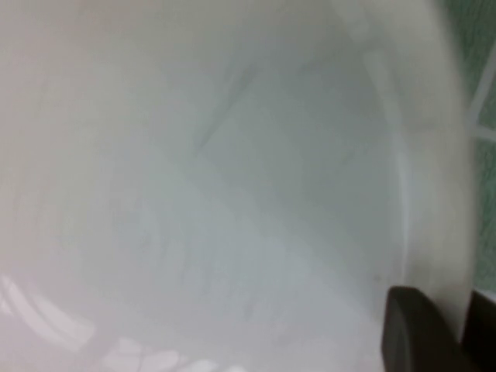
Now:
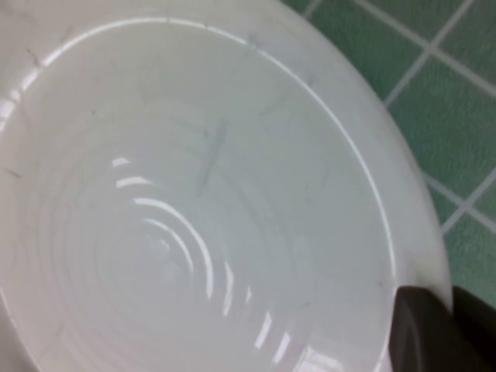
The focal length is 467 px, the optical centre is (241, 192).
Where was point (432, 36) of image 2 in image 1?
out of view
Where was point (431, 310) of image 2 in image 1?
on the gripper
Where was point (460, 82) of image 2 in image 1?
out of view
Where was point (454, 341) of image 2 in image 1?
on the gripper
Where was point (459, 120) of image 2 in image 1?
out of view
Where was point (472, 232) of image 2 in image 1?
out of view
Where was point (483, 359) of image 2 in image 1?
on the gripper
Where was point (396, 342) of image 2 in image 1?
on the gripper
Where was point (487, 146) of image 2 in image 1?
out of view
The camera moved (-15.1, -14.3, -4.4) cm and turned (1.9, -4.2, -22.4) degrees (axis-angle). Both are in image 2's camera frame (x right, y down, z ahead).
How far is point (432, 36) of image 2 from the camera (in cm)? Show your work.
In image 1: out of view, so can't triangulate
Depth ~ 19.0 cm
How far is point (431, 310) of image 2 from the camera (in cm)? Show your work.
In image 1: it moves with the camera, so can't triangulate
Depth ~ 9.8 cm
